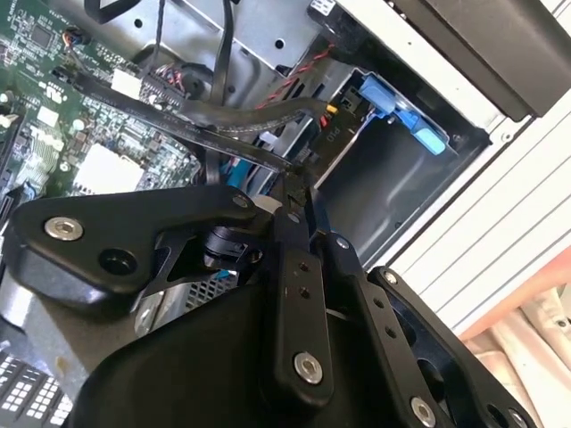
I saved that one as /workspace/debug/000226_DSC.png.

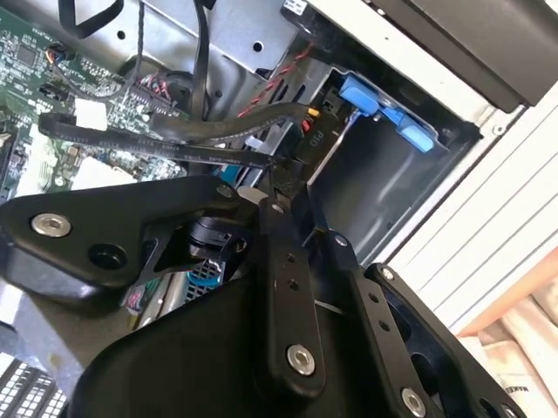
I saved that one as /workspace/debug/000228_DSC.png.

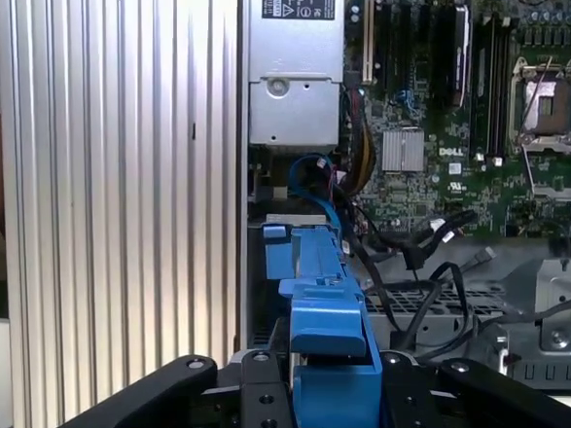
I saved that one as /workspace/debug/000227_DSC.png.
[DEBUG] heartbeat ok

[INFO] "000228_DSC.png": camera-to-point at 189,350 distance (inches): 2.5
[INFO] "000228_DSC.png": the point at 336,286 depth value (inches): 3.9
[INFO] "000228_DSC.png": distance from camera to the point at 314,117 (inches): 5.8
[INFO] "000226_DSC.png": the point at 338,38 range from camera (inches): 6.1
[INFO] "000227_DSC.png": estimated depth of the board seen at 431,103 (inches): 16.0
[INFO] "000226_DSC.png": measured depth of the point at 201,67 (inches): 10.4
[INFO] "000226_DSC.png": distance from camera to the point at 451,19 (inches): 5.0
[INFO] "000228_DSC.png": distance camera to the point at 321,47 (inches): 6.2
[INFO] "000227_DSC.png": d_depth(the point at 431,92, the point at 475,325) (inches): 4.1
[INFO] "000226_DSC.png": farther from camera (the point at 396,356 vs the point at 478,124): point at 478,124
